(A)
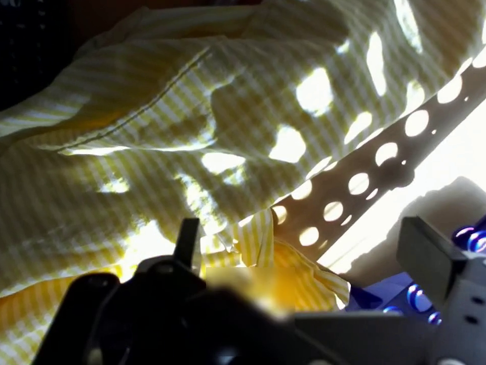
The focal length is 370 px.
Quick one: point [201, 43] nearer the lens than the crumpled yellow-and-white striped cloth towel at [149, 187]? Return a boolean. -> True
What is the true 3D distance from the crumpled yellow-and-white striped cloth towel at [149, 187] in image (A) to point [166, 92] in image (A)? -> 0.071 metres.
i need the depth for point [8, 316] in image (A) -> 0.243 metres.
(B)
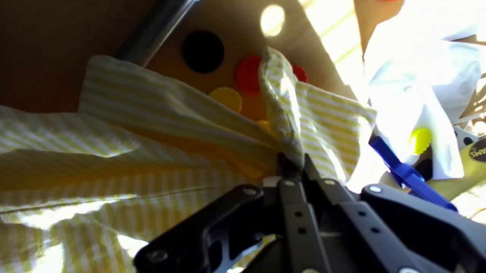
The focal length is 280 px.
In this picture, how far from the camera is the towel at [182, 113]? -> 0.167 metres.
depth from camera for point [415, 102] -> 0.286 metres.
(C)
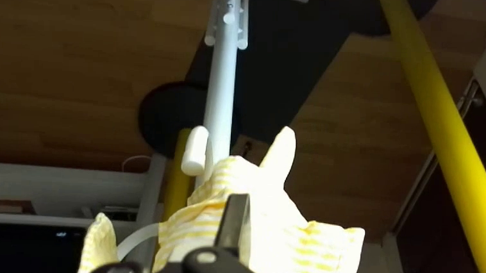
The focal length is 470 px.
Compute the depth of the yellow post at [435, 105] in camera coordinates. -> 0.848 metres.
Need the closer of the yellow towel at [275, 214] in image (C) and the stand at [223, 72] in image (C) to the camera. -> The yellow towel.
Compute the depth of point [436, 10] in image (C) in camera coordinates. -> 1.313 metres.
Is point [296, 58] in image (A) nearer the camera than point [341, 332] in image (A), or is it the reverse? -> Point [341, 332] in image (A).
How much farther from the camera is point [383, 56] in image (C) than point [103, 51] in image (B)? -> 1.292 metres.
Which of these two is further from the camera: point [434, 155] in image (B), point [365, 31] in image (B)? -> Point [434, 155] in image (B).
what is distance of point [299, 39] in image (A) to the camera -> 0.214 metres.
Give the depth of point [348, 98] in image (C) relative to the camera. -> 1.614 metres.
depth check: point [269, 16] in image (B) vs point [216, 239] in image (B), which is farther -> Point [269, 16] in image (B).
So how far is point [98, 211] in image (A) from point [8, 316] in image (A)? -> 0.095 metres.
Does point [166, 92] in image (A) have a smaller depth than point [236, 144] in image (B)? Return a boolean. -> False
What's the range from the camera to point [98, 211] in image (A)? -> 0.237 metres.
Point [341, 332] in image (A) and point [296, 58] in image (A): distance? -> 0.160 metres.
